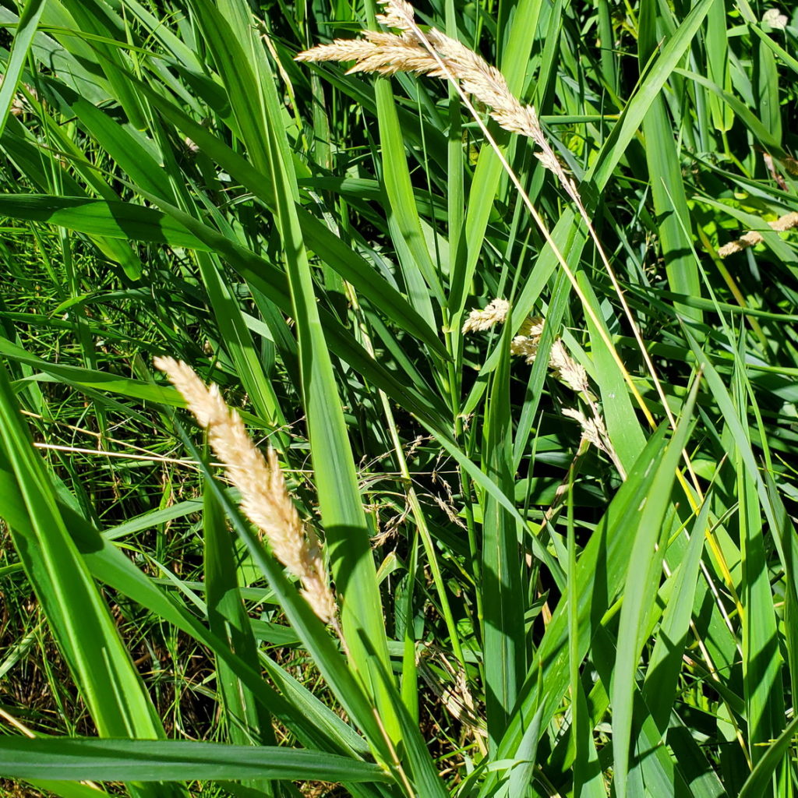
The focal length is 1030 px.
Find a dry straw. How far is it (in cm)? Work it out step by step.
Pixel: (257, 487)
Opposite edges: (171, 358), (333, 621)
Span in the image = √((333 - 171)² + (621 - 358)²) = 309 px
Physical span ≈ 12.0 cm
Depth = focal length × physical span / span in the image = 1030 × 12.0 / 309 = 40.0 cm
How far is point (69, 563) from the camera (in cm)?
46.0
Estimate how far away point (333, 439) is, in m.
0.503
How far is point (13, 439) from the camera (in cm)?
45.6
